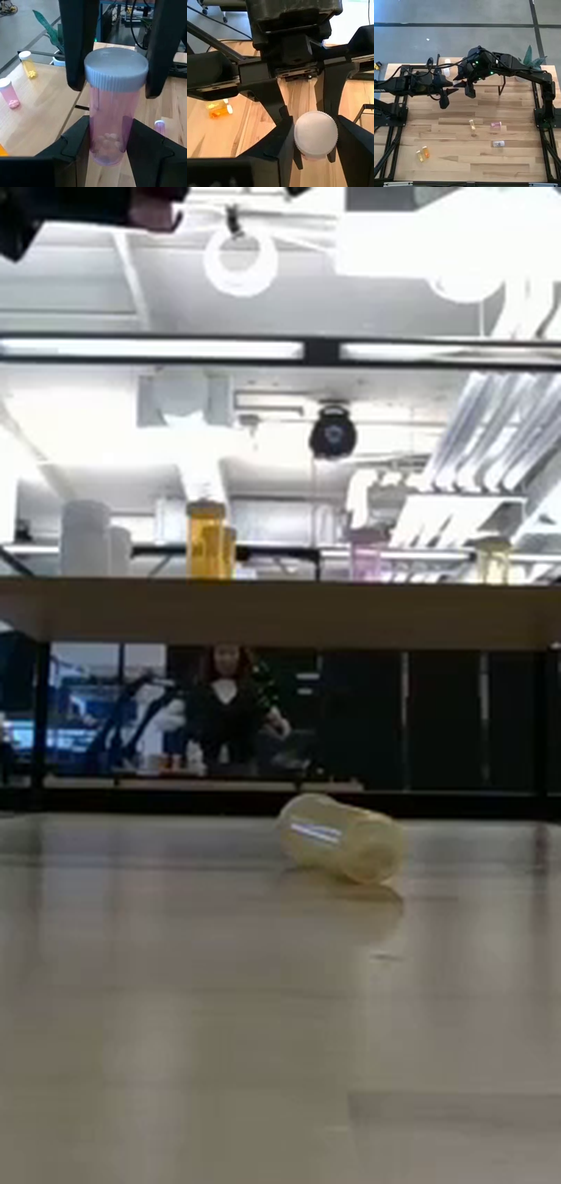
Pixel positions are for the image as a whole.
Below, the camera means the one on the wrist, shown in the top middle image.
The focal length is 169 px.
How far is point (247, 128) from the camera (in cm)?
48.7
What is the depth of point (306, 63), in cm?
12.8
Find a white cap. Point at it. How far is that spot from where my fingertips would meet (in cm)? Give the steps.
Where the fingertips would meet: pixel (316, 122), depth ≈ 10.9 cm
White cap: pixel (316, 132), depth ≈ 9.5 cm
Forward = object depth − fingertip depth = 9.5 − 10.9 = -1.4 cm
Right of the fingertips ≈ -0.2 cm
Down from the fingertips ≈ 0.3 cm
Straight-line distance = √(forward² + right² + down²) = √((-1.4)² + (-0.2)² + 0.3²) = 1.4 cm
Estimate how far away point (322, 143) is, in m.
0.092
